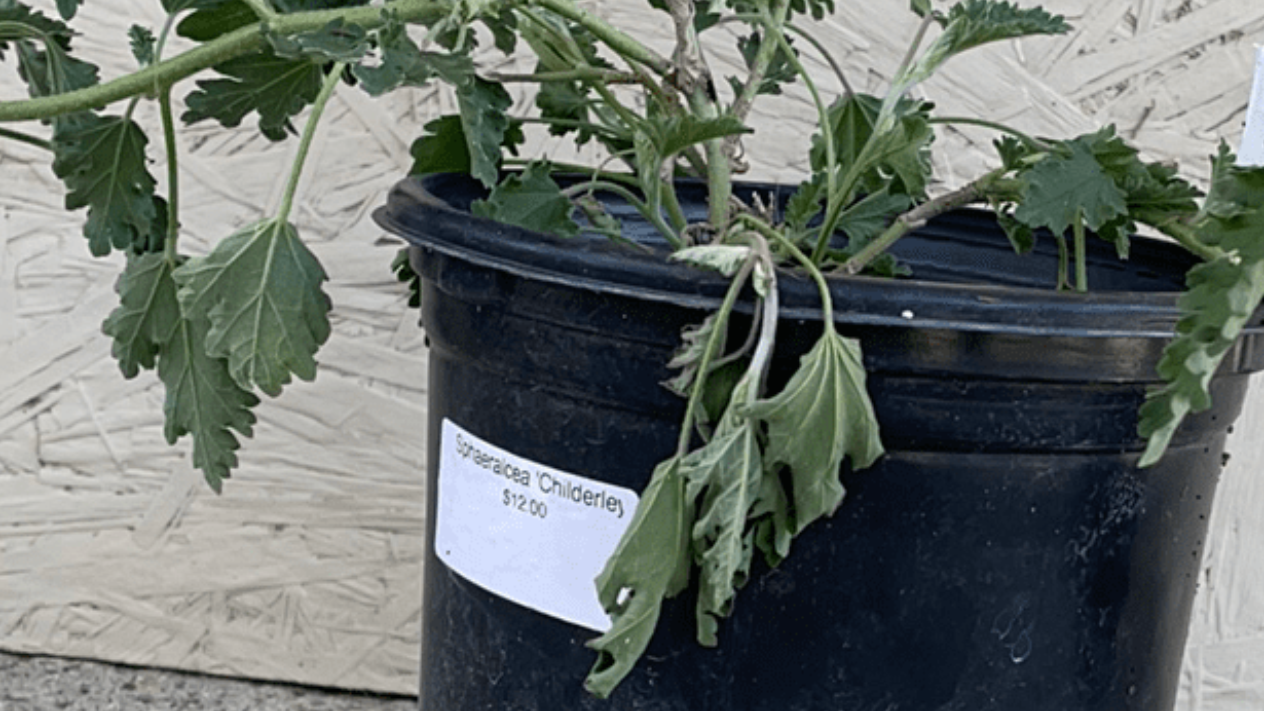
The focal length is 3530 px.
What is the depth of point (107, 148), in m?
0.681
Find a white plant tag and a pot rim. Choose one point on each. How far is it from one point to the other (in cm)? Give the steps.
White plant tag: pixel (527, 527), depth ≈ 65.7 cm
Pot rim: pixel (915, 298), depth ≈ 61.8 cm
Gap in the image plane ≈ 8.4 cm
Depth gap = 65.7 − 61.8 = 3.9 cm
Total distance = √(gap in the image plane² + depth gap²) = √(8.4² + 3.9²) = 9.3 cm
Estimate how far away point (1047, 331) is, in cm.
62.0
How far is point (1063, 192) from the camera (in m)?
0.637
